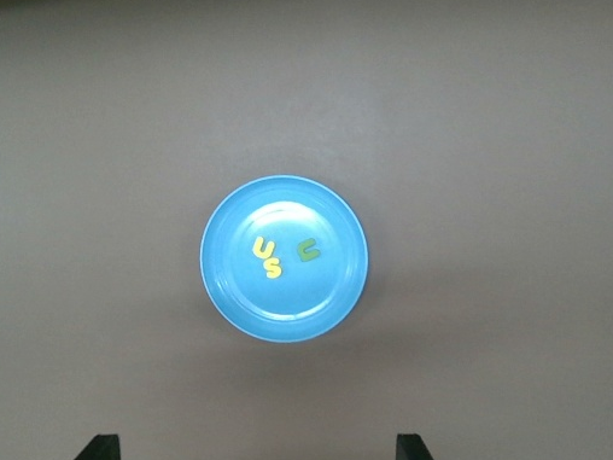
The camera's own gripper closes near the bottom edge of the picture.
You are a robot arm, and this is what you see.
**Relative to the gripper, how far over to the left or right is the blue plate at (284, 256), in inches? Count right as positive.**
0.1

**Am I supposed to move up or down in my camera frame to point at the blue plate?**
up

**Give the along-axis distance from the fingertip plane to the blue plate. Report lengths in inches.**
15.9

